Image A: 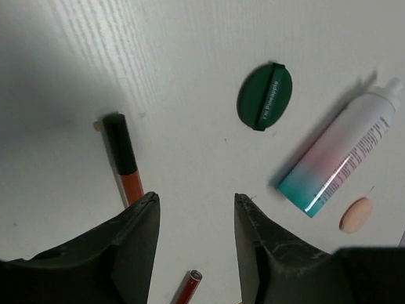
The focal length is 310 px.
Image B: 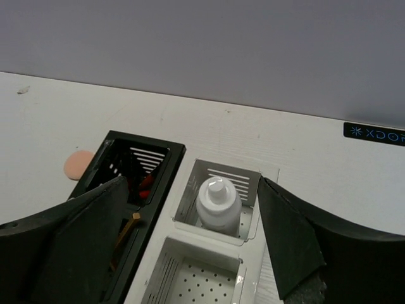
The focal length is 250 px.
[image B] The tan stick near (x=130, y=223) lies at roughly 24.3 centimetres from the camera.
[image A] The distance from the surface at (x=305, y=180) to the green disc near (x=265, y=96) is 9.7 centimetres.
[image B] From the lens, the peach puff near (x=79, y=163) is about 45.3 centimetres away.
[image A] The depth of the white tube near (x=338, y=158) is 27.9 centimetres.
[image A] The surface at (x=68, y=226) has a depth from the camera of 20.9 centimetres.
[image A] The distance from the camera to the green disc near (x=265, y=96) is 23.6 centimetres.
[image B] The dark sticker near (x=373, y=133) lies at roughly 42.2 centimetres from the camera.
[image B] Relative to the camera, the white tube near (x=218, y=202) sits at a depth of 21.5 centimetres.
